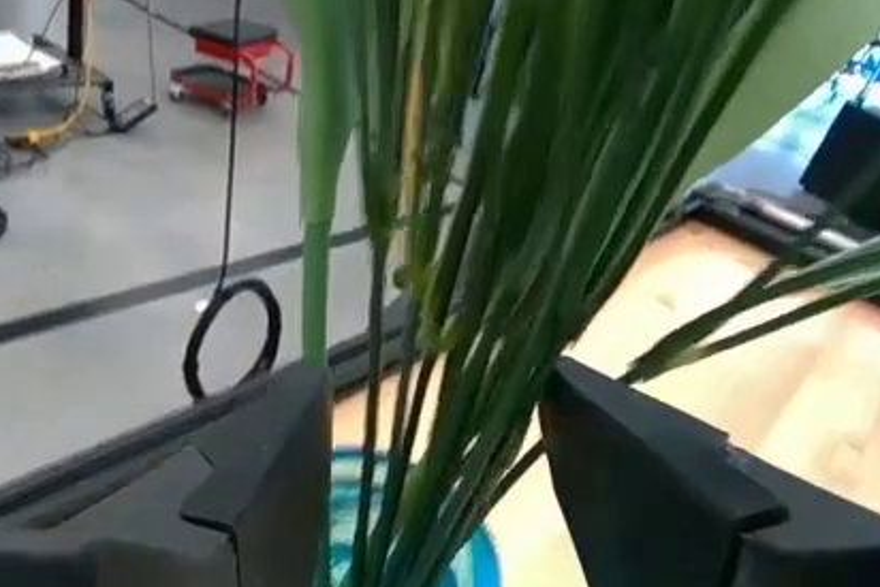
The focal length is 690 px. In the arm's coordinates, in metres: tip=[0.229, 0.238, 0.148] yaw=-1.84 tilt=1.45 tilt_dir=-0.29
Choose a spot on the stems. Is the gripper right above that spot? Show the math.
Stems: pixel (498, 210)
Spot straight below the gripper: (438, 402)
Offset right in the image ≈ -0.001 m
Offset up in the image ≈ -0.003 m
Image right, in the arm's axes = (cos(yaw), sin(yaw)) = (cos(-1.84), sin(-1.84)) = (-0.266, -0.964)
Image up, in the arm's axes = (-sin(yaw), cos(yaw)) = (0.964, -0.266)
Move = offset right × image right + offset up × image up = -0.001 × (-0.266, -0.964) + (-0.003) × (0.964, -0.266) = (-0.003, 0.002) m
Goal = tip + move = (0.229, 0.238) + (-0.003, 0.002) = (0.226, 0.240) m
Distance to move = √((-0.003)² + 0.002²) = 0.004 m
Lined up (within 0.02 m)? 0.004 < 0.02, so yes
